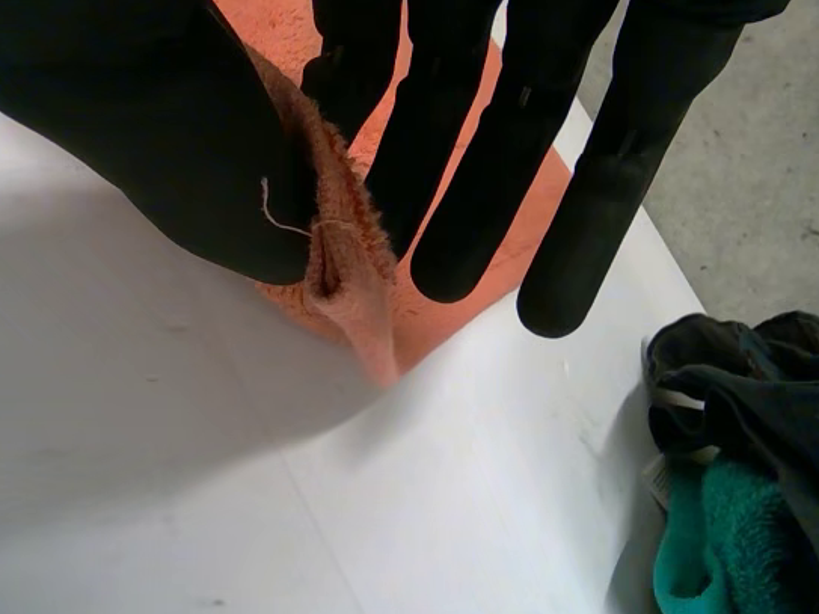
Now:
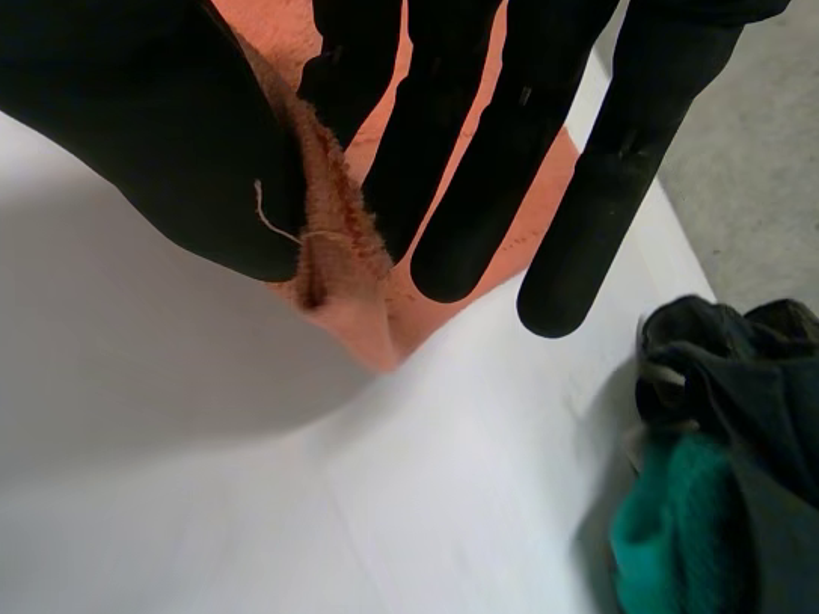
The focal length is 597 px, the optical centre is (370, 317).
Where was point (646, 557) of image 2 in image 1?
[698, 610]
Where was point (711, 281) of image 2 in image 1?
[701, 298]
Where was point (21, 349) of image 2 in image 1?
out of view
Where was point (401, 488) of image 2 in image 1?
[422, 556]
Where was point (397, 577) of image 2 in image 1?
out of view
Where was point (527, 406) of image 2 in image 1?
[544, 447]
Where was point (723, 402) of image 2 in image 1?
[757, 427]
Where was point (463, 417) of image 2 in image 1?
[480, 466]
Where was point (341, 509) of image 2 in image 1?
[357, 591]
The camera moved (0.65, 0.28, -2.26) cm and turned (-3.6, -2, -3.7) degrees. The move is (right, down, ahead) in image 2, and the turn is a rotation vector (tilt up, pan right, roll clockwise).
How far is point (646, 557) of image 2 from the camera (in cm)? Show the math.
Same point in image 1: (698, 610)
Lens distortion: small
With the camera's turn undone = (698, 610) rotated by (3.6, 2, 3.7) degrees = (697, 591)
Disparity in x = 697 - 646 = 51 px
Pixels from centre = 697 - 370 = 327 px
Depth = (focal length * move right - pixels from centre * move ahead) / disparity = (597 * 0.65 - 327 * (-2.26)) / 51 = (388.05 - (-739.02)) / 51 = 1127.07 / 51 = 22.1 cm
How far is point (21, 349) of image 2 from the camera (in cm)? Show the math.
Same point in image 1: out of view, so can't triangulate
Depth by eye ~ 13.3 cm
